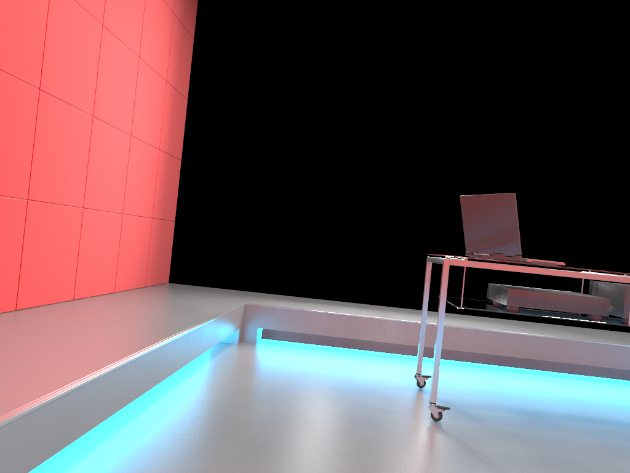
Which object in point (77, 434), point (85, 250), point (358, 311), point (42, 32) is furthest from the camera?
point (358, 311)

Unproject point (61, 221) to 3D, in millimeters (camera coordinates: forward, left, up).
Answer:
(2744, 1276, 76)

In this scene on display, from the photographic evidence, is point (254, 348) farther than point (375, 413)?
Yes

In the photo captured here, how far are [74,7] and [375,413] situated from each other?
7.82 feet

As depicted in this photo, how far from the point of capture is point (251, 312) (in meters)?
3.57

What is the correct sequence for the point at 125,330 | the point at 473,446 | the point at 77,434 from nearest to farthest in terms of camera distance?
the point at 77,434 < the point at 473,446 < the point at 125,330

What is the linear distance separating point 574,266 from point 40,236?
3.67m

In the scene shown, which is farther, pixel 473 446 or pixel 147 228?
pixel 147 228

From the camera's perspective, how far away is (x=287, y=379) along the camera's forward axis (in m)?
2.70

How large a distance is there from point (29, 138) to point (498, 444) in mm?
2334

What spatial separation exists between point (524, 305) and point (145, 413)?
1.63 metres

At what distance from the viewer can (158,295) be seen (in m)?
3.51

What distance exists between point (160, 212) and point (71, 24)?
1.67 meters

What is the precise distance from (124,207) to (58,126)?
90cm

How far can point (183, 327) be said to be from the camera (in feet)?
8.06

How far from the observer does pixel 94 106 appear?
9.72 feet

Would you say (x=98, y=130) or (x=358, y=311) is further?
(x=358, y=311)

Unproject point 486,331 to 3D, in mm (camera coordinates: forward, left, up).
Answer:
(3450, -1084, -601)

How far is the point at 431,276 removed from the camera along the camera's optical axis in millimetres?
4272

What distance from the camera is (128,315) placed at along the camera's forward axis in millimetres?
2645

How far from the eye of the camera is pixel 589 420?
2.50 meters

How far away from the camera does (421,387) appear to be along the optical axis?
280 cm

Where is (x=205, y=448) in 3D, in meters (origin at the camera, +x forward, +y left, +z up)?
(1.73, 0.35, -0.67)
